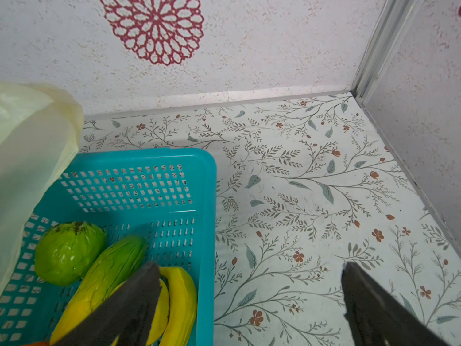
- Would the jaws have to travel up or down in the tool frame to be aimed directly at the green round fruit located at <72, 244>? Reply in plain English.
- To aim directly at the green round fruit located at <72, 244>, the end effector must shift, in its own frame, down.
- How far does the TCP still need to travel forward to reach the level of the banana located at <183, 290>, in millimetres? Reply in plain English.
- The approach depth from the fingertips to the banana located at <183, 290> is about 92 mm.
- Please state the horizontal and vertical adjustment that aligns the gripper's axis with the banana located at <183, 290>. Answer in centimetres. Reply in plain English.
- In the gripper frame, pointing the fingers straight at the banana located at <183, 290> calls for a shift of 8.0 cm to the left and 15.6 cm down.
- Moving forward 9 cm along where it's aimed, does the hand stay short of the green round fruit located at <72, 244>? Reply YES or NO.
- YES
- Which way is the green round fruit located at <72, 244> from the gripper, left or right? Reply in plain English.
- Relative to the gripper, the green round fruit located at <72, 244> is on the left.
